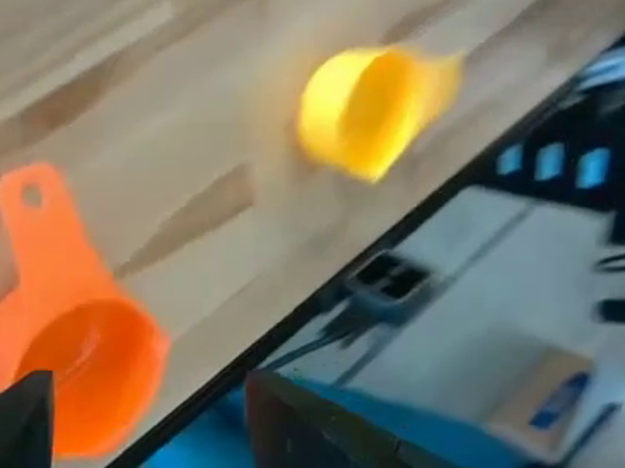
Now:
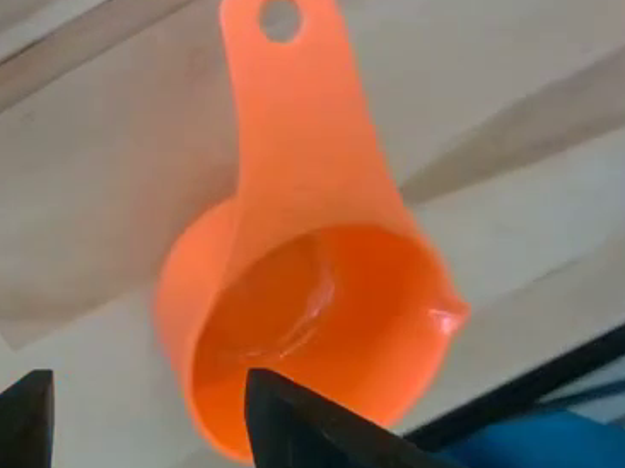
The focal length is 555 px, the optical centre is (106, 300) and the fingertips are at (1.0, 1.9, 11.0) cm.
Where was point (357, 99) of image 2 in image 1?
[82, 236]
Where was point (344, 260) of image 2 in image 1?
[93, 320]
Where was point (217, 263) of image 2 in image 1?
[19, 334]
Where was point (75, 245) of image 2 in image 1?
out of view
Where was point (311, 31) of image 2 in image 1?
[51, 202]
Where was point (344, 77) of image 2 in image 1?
[72, 225]
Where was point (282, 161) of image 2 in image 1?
[45, 274]
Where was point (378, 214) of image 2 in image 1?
[105, 293]
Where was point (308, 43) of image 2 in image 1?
[50, 209]
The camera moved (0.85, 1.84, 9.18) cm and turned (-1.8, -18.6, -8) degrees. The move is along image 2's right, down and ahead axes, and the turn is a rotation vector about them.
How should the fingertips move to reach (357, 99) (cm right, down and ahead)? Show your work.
Match in image 1: (82, 236)
Lens distortion: small
Without the rotation = (82, 236) rotated by (1.8, 18.6, 8) degrees = (277, 225)
Shift in y = 225 − 99 = 126 px
Pixels from centre = 225 − 300 = -75 px
Depth = (focal length × move down − pixels from centre × move ahead) / shift = (555 × 1.84 − (-75) × 9.18) / 126 = (1021.2 − (-688.5)) / 126 = 1709.7 / 126 = 13.6 cm
Right of the camera = (x − centre x) × depth / focal length = (357 − 106) × 13.6 / 555 = 6.2 cm
Down from the camera = (y − centre y) × depth / focal length = (99 − 300) × 13.6 / 555 = -4.9 cm
Offset = (right, down, depth) − fingertips = (6.2, -4.9, 13.6) − (1.0, 1.9, 11.0) = (5.2, -6.8, 2.6) cm
Would the fingertips close on that exact spot? no
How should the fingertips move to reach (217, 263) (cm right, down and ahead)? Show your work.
Match in image 1: (19, 334)
Lens distortion: small
Without the rotation = (19, 334) rotated by (1.8, 18.6, 8) degrees = (198, 317)
Shift in y = 317 − 263 = 54 px
Pixels from centre = 317 − 300 = 17 px
Depth = (focal length × move down − pixels from centre × move ahead) / shift = (555 × 1.84 − 17 × 9.18) / 54 = (1021.2 − 156.06) / 54 = 865.14 / 54 = 16.0 cm
Right of the camera = (x − centre x) × depth / focal length = (217 − 106) × 16.0 / 555 = 3.2 cm
Down from the camera = (y − centre y) × depth / focal length = (263 − 300) × 16.0 / 555 = -1.1 cm
Offset = (right, down, depth) − fingertips = (3.2, -1.1, 16.0) − (1.0, 1.9, 11.0) = (2.2, -3.0, 5.0) cm
Would the fingertips close on that exact spot? no
